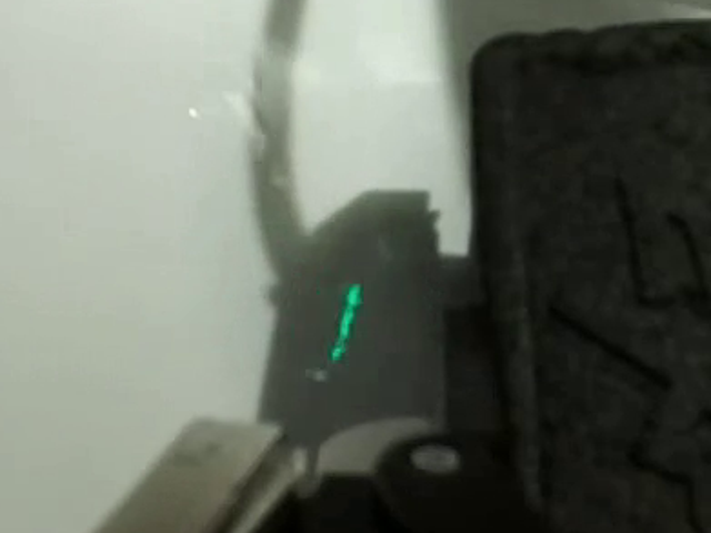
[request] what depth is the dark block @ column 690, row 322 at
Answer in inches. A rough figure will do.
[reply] 6
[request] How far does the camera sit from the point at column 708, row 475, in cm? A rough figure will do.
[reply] 15
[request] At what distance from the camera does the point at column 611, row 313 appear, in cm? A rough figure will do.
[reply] 16
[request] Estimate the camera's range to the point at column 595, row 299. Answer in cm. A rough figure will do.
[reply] 16
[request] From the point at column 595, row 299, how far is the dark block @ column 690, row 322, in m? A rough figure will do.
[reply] 0.01
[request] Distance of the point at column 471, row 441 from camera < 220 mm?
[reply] Yes.
